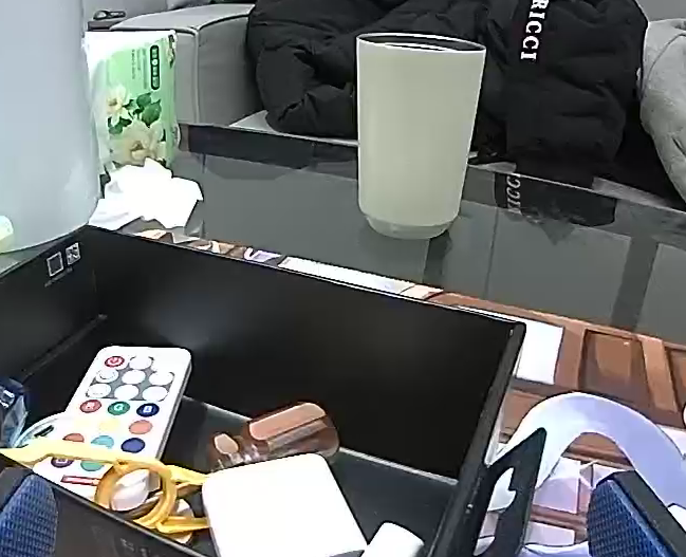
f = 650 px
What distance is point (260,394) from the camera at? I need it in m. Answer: Around 0.250 metres
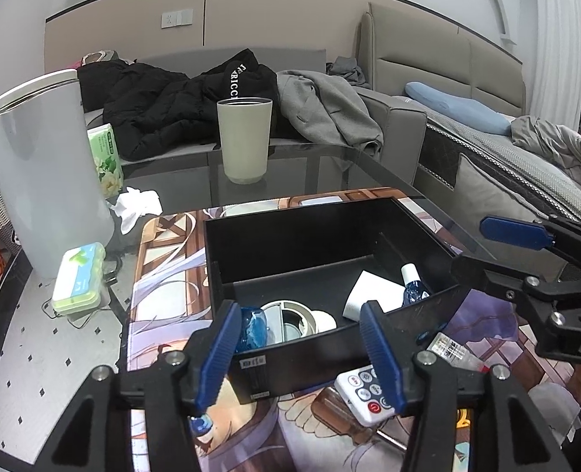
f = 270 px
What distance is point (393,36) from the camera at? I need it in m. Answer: Around 1.131 metres
